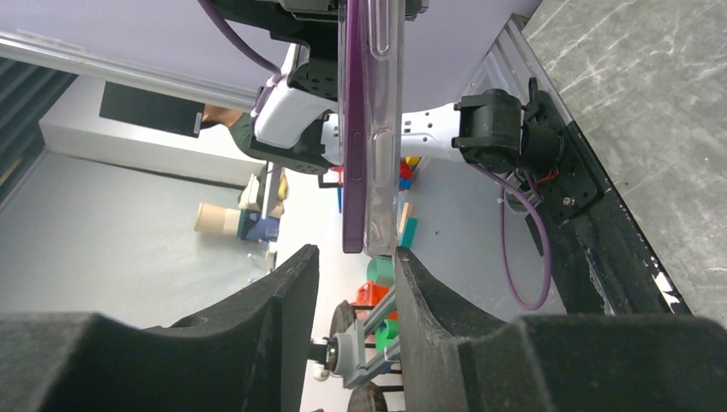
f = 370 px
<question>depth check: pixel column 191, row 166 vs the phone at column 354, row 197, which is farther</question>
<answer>pixel column 191, row 166</answer>
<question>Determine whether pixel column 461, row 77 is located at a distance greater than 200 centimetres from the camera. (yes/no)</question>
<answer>no</answer>
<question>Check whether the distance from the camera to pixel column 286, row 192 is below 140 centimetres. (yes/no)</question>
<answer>no</answer>
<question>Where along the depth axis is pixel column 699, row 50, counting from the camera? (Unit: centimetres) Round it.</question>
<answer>about 35 centimetres</answer>
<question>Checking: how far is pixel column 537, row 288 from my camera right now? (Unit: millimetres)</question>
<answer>about 487 millimetres</answer>
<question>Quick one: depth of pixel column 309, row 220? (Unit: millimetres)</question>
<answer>about 3013 millimetres</answer>
